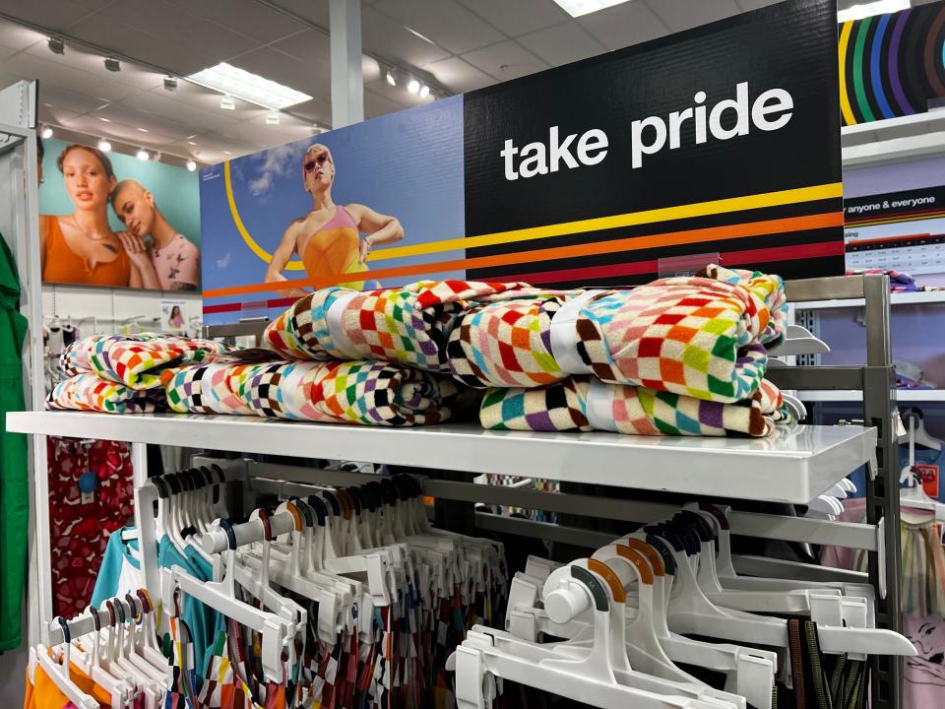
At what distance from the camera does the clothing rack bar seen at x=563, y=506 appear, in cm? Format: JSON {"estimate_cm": 151.6}
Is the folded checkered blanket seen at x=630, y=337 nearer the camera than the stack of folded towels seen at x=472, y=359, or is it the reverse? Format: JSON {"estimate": "folded checkered blanket"}
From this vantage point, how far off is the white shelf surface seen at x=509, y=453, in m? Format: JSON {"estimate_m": 1.052}
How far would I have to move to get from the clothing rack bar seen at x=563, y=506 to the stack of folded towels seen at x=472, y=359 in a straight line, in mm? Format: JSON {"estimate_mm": 470}
